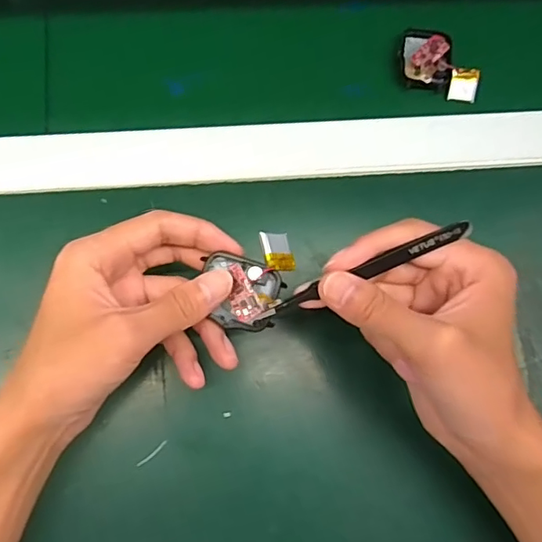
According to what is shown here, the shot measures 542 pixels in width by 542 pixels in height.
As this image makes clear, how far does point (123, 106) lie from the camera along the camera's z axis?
367 millimetres

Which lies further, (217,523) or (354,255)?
(217,523)

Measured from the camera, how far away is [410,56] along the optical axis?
0.40 meters

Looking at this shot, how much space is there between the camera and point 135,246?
276 mm

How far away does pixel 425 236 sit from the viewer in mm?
283

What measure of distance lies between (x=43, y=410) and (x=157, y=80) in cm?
24.8

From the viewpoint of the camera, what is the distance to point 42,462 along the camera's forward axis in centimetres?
25.9

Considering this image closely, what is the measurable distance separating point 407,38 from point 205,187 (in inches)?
7.44

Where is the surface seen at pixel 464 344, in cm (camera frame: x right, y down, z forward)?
(8.9, 3.5, 26.4)

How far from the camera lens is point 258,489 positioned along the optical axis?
333mm

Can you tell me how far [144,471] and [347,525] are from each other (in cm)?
13.2

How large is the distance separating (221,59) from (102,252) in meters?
0.20

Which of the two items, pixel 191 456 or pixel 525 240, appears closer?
pixel 191 456

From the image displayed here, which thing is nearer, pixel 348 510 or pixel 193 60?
pixel 348 510

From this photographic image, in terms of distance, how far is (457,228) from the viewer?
28.4 cm

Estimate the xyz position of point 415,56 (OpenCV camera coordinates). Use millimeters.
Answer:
(100, -154, 403)

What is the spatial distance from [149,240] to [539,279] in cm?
27.1

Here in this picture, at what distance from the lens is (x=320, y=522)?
0.34 meters

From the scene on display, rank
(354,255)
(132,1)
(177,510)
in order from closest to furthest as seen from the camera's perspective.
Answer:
(354,255) → (177,510) → (132,1)

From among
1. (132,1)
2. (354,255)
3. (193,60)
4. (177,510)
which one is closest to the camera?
(354,255)

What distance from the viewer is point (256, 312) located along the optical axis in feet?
0.91

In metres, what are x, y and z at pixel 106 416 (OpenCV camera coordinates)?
(-0.106, 0.093, 0.326)

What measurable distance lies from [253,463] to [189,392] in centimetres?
6.0
